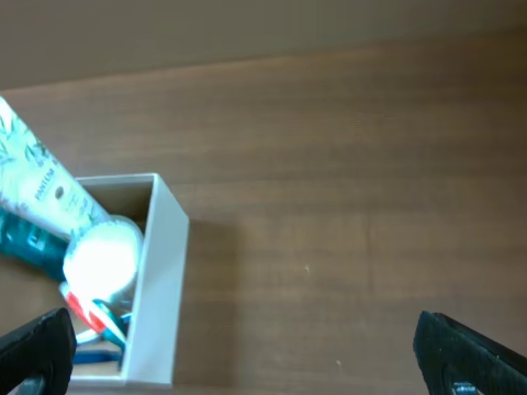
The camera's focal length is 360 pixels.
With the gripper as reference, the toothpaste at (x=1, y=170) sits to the left.
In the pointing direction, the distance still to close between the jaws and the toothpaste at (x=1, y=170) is 7.2 inches.
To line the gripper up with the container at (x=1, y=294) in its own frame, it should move 10.5 inches to the left and 7.0 inches down.
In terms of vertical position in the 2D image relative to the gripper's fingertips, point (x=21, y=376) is further down.
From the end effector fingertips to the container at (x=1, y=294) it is 15.3 inches.
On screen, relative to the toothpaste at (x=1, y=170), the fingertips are lower.
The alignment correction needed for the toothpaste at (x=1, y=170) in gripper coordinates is 7.7 inches to the left and 1.0 inches down.
